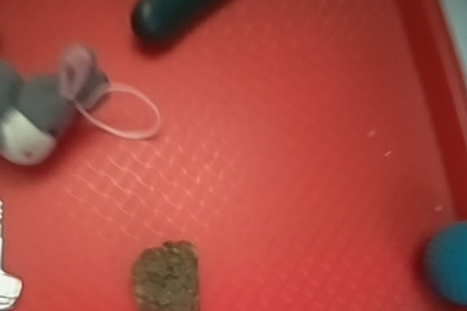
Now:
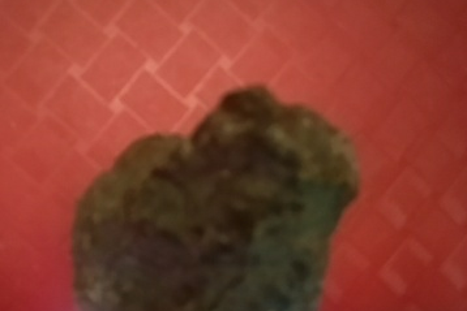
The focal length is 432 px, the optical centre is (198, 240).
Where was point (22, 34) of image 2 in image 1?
[102, 217]
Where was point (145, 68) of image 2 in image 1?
[143, 224]
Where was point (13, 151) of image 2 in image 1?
[103, 256]
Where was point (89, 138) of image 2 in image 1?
[127, 249]
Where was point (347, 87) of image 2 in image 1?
[211, 221]
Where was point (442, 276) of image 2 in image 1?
[256, 281]
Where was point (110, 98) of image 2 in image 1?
[133, 235]
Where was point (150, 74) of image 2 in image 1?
[145, 226]
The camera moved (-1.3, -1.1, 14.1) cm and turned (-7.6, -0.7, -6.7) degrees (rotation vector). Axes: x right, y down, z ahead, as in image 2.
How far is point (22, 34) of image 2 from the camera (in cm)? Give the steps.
Match in image 1: (102, 217)
Lens distortion: too large to triangulate
Depth by eye ≈ 6.7 cm
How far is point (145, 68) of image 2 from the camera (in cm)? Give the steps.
Match in image 1: (143, 224)
Lens distortion: small
Without the rotation = (143, 224) rotated by (7.6, 0.7, 6.7) degrees = (153, 160)
Disparity in y = 160 - 68 = 92 px
Pixels from centre = 160 - 240 = -80 px
Depth = (focal length * move down - pixels from centre * move ahead) / disparity = (432 * (-1.1) - (-80) * 14.1) / 92 = (-475.2 - (-1128)) / 92 = 652.8 / 92 = 7.1 cm
